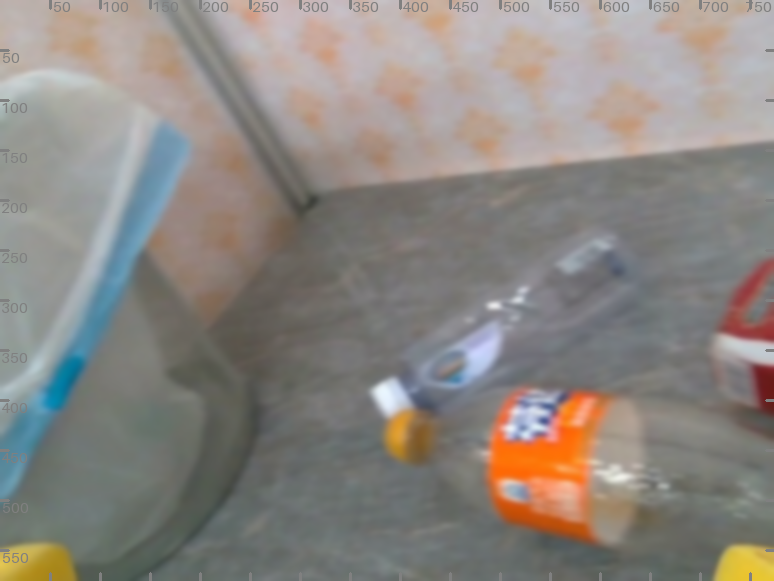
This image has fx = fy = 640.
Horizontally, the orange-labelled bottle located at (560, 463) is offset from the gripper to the right.
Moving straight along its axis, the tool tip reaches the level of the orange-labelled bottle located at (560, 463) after sixteen centimetres.
